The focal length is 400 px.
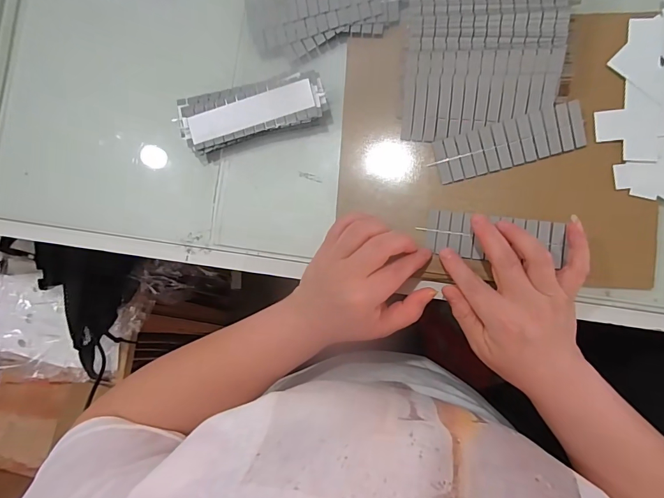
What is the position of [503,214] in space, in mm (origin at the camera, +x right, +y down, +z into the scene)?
(153, -31, 342)

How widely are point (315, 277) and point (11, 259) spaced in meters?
0.663

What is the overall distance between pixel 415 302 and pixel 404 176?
0.117 m

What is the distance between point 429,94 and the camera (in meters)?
0.347

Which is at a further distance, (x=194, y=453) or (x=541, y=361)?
(x=541, y=361)

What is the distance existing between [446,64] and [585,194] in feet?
0.537

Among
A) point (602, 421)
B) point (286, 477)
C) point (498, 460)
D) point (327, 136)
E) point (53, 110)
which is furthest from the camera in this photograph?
point (53, 110)

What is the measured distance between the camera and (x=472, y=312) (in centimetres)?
32.1

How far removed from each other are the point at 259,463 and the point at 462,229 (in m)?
0.239

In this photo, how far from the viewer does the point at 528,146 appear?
33.5 cm

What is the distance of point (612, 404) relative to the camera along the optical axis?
303 mm

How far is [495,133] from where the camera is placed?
1.116ft

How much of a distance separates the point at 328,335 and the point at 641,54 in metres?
0.358

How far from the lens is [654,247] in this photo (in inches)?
12.29

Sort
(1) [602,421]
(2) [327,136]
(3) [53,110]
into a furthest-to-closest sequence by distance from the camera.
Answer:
(3) [53,110] → (2) [327,136] → (1) [602,421]

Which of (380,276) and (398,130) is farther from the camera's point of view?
(398,130)

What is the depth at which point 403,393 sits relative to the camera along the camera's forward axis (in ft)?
1.093

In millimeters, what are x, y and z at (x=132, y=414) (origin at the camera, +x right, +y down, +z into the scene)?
(-163, 138, 340)

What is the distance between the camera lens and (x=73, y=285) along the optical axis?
641 mm

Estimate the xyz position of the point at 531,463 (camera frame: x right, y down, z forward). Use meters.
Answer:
(0.141, 0.151, 0.267)

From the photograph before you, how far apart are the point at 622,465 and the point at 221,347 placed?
34.0 centimetres

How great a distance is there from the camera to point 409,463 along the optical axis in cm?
25.6

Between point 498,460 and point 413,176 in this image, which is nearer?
point 498,460
